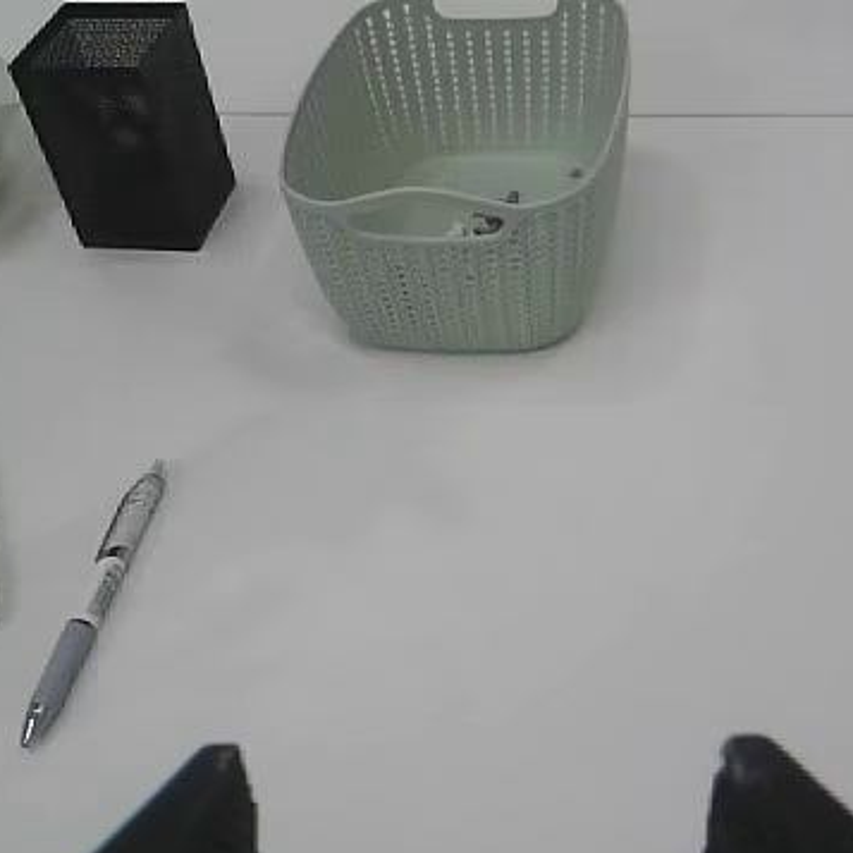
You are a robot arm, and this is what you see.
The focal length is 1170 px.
1. Robot, is the silver pen at (132, 514) under 20 cm from your finger tips? Yes or no?
no
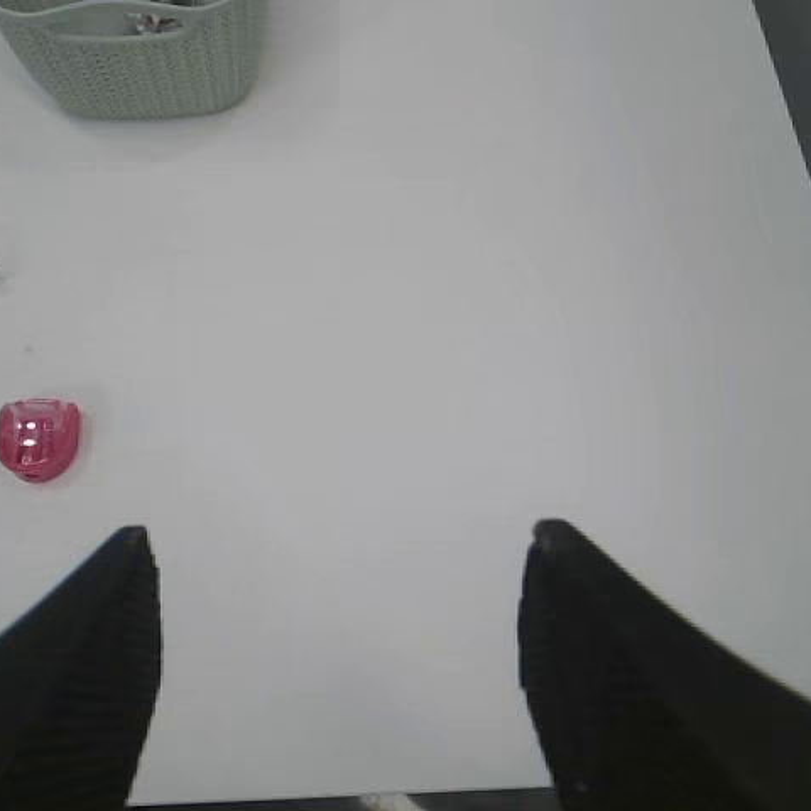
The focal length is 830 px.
2. Robot, is the pink sharpener under 79 cm from your finger tips? Yes or no?
yes
